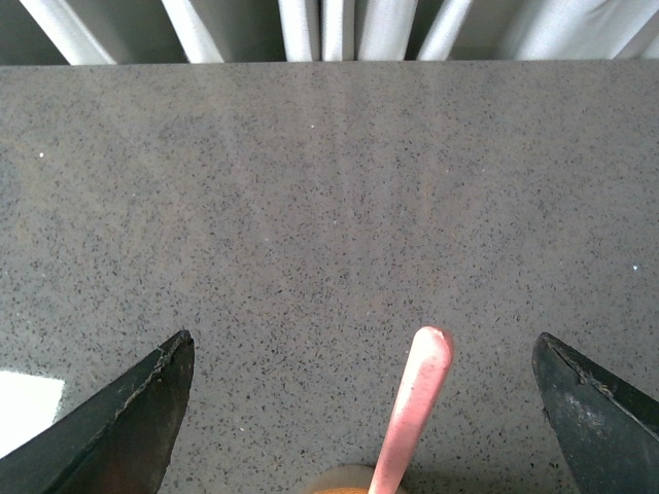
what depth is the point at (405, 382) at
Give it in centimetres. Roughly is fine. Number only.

8

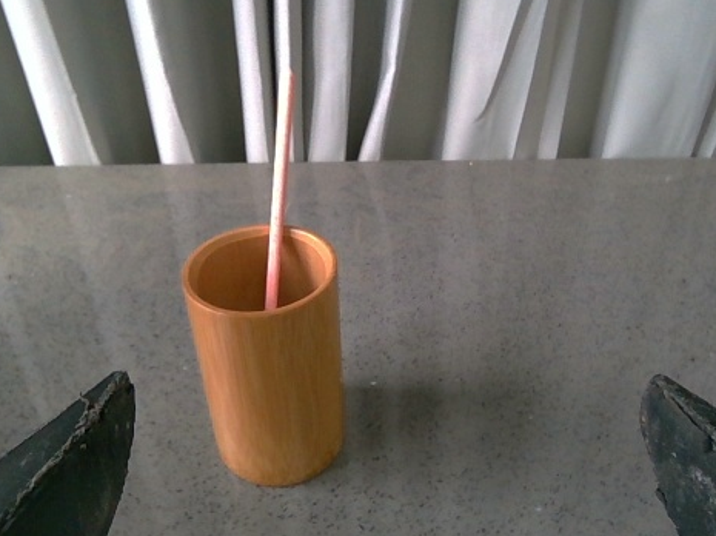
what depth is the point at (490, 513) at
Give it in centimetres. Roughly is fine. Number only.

35

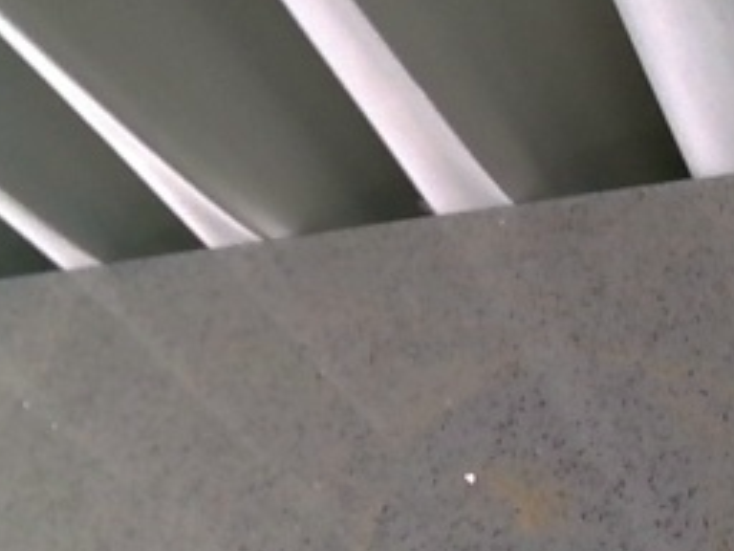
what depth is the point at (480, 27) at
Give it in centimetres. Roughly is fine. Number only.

52

